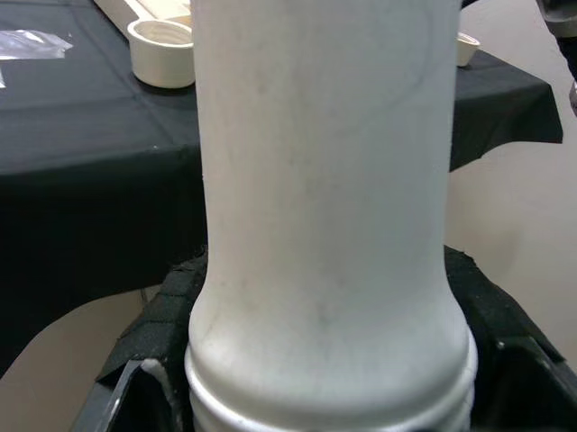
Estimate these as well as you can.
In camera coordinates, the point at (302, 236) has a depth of 0.06 metres.
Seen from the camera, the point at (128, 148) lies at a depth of 0.28 metres.
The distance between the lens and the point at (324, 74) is 0.05 metres.
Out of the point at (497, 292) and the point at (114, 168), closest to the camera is the point at (497, 292).
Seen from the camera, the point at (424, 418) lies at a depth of 0.06 metres.
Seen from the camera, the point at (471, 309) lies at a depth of 0.07 metres.
